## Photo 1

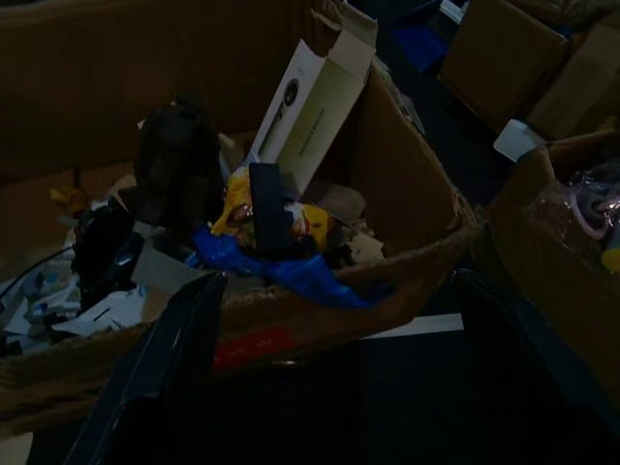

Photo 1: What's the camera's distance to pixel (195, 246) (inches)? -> It's roughly 12.1 inches from the lens.
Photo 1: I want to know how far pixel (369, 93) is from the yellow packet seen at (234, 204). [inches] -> Around 5.6 inches.
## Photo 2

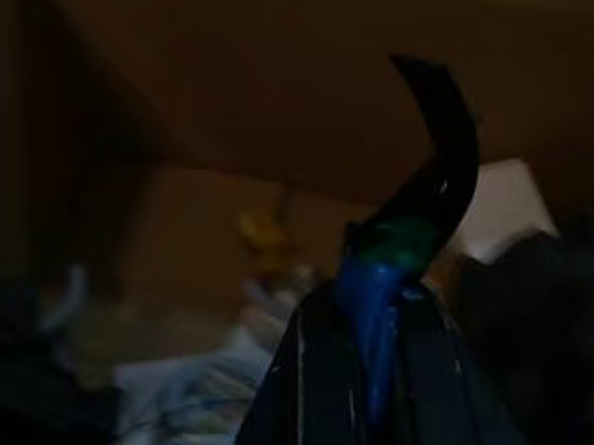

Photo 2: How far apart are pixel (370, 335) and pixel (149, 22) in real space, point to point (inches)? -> That's roughly 14.2 inches.
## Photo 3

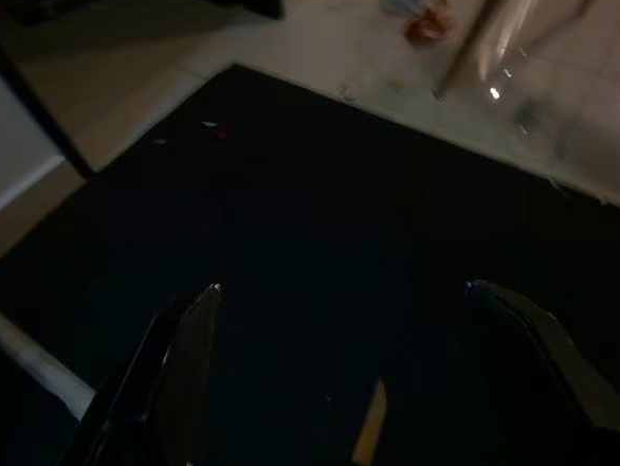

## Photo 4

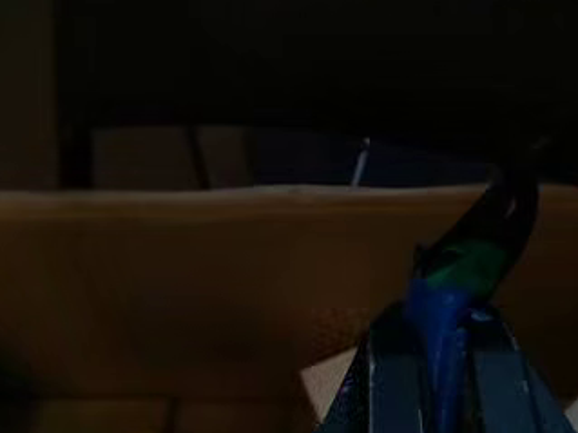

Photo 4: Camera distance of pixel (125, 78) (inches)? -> 18.1 inches from the camera.
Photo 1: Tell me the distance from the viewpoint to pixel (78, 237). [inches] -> Roughly 13.5 inches from the viewpoint.
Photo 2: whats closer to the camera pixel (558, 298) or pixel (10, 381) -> Pixel (558, 298) sits closer.
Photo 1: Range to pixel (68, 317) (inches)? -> The depth is 14.1 inches.
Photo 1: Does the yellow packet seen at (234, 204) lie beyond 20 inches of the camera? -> No.
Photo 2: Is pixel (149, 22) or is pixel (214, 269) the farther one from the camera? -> Pixel (214, 269) is the more distant one.
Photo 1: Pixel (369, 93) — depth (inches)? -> 12.3 inches from the camera.
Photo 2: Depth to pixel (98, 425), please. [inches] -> The camera is 14.2 inches from pixel (98, 425).
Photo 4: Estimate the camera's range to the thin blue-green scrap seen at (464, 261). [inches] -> Depth: 3.9 inches.
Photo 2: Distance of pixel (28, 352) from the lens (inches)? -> Depth: 13.9 inches.
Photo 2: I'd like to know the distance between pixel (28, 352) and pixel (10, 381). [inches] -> Best guess: 0.9 inches.
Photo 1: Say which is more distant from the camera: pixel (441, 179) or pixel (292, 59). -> I'd go with pixel (292, 59).
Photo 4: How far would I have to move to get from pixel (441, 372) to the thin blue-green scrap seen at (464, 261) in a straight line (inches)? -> Roughly 0.7 inches.
